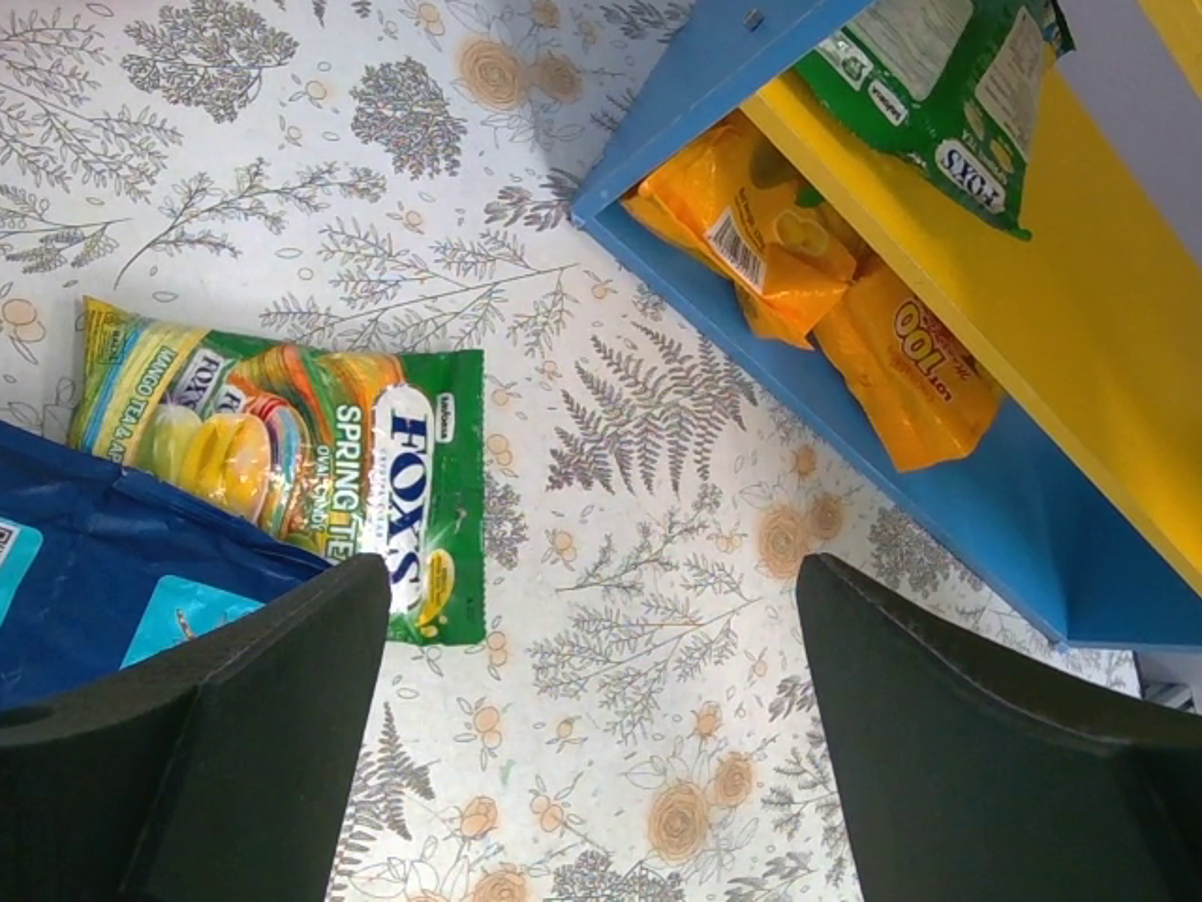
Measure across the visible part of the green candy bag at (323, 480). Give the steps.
Real size ~ 16.1 cm
Edges: (72, 446), (481, 502)
Size in pixels = sqrt((481 - 72)**2 + (502 - 446)**2) = 413 px
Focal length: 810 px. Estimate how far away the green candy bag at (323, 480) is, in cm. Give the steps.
Depth = focal length * real size / size in pixels = 810 * 16.1 / 413 = 31.6 cm
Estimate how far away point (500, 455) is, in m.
0.402
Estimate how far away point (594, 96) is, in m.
0.463
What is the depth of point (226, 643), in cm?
9.6
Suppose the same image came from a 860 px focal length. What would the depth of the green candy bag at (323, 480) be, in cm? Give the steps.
Depth = focal length * real size / size in pixels = 860 * 16.1 / 413 = 33.5 cm
